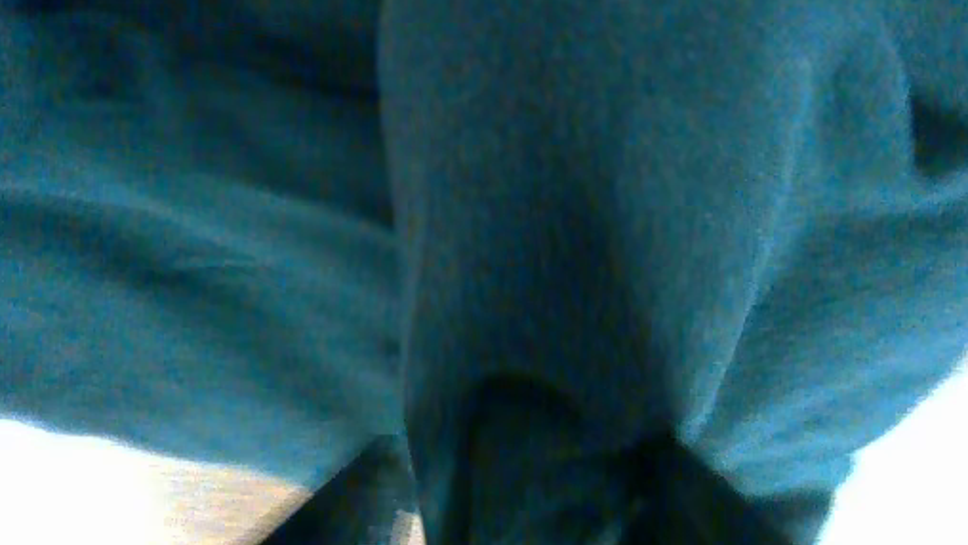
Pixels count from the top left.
[request] Would the hand remain short of the dark grey-green cloth garment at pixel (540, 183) following a 0.62 inches forward move along its axis? (Y/N)
[reply] Y
[request] Point the gripper at the dark grey-green cloth garment: going by the camera picture, up or down?
[reply] up
